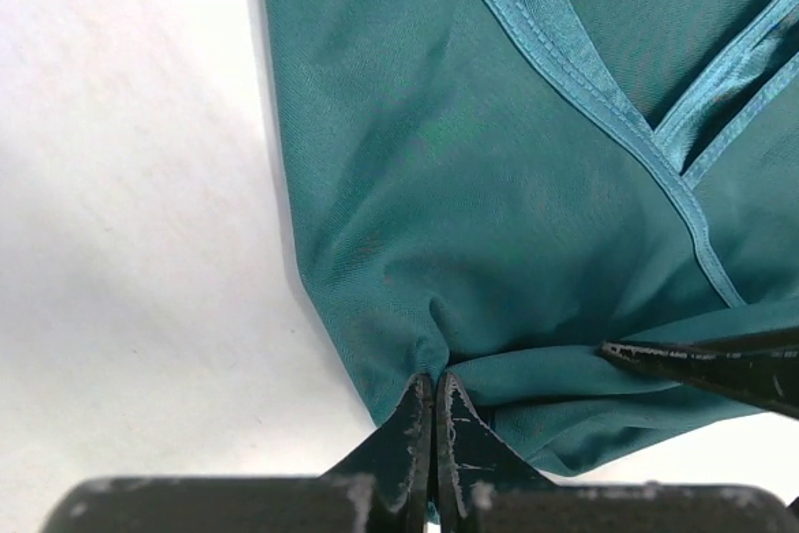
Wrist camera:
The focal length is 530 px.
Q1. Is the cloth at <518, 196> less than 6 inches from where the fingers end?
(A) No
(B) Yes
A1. B

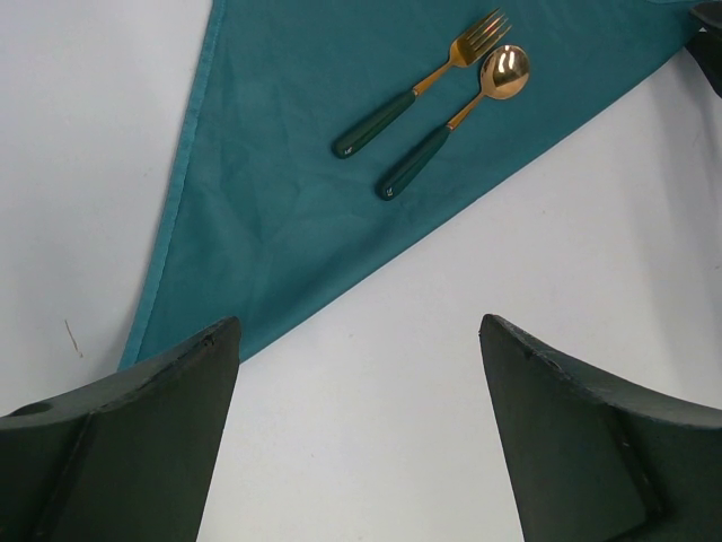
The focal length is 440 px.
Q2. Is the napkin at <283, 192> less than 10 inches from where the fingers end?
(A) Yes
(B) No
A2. A

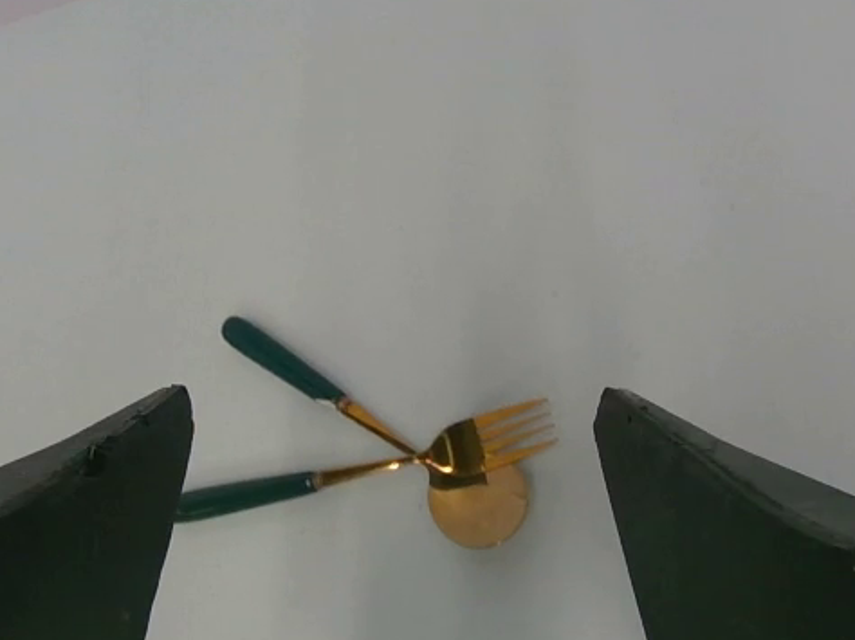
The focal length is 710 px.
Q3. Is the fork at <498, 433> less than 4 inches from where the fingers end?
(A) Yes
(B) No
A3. B

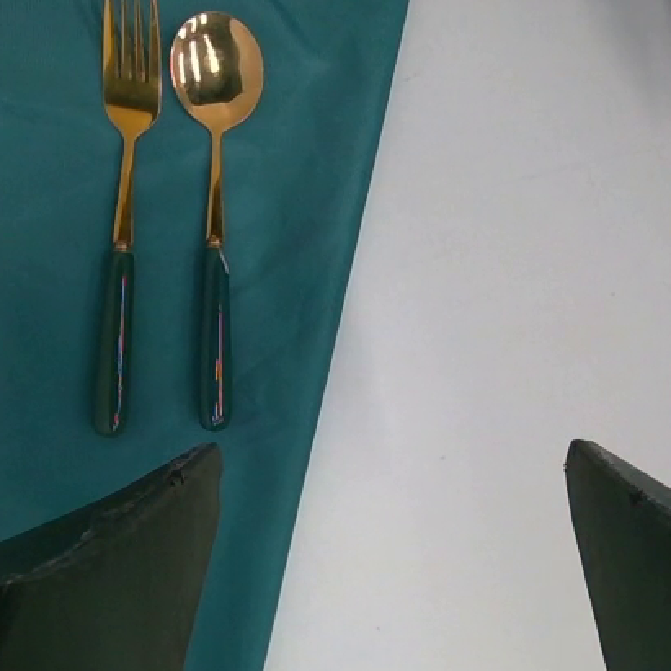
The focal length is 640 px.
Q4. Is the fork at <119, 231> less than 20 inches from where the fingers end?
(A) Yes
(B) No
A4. A

